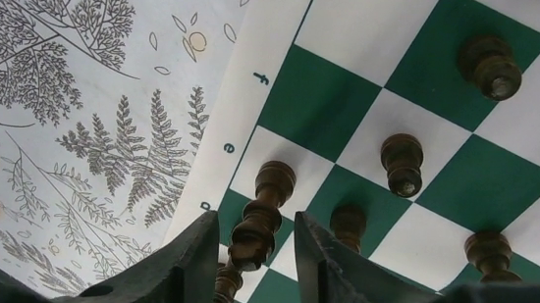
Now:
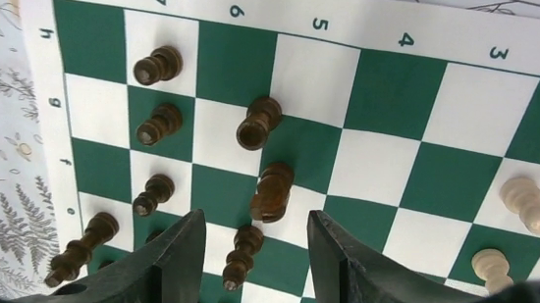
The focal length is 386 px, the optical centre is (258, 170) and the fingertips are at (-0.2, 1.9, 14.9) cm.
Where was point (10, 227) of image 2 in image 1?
[117, 144]
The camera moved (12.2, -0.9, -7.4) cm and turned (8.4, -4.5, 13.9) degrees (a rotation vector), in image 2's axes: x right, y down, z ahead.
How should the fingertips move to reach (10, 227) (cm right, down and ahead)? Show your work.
In image 1: (117, 144)
Lens distortion: small
With the camera's turn undone = (117, 144) rotated by (-8.4, 4.5, -13.9) degrees = (154, 231)
Parallax in x = 154 − 10 = 144 px
Pixels from centre = 154 − 258 = -104 px
Depth = (focal length × move right − pixels from centre × move ahead) / parallax = (386 × 12.2 − (-104) × (-7.4)) / 144 = (4709.2 − 769.6) / 144 = 3939.6 / 144 = 27.4 cm
Right of the camera ≈ -17.8 cm
Down from the camera ≈ 4.0 cm
Offset = (right, down, depth) − fingertips = (-17.8, 4.0, 27.4) − (-0.2, 1.9, 14.9) = (-17.6, 2.1, 12.5) cm
Between the fingers? no
